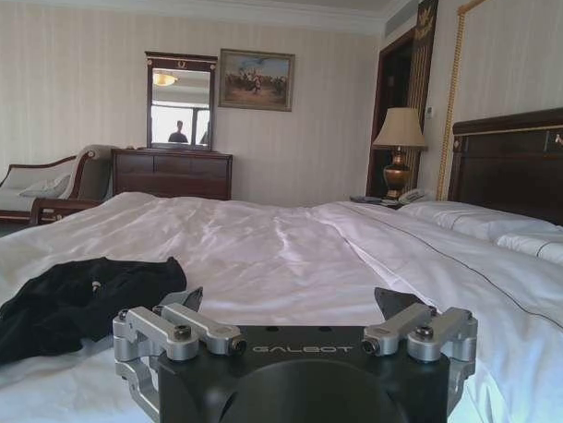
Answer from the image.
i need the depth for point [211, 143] 3.81m
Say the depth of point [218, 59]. 3.72m
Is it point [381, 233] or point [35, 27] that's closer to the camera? point [381, 233]
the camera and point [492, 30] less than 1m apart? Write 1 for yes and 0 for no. 0
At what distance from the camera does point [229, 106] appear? 3.81m
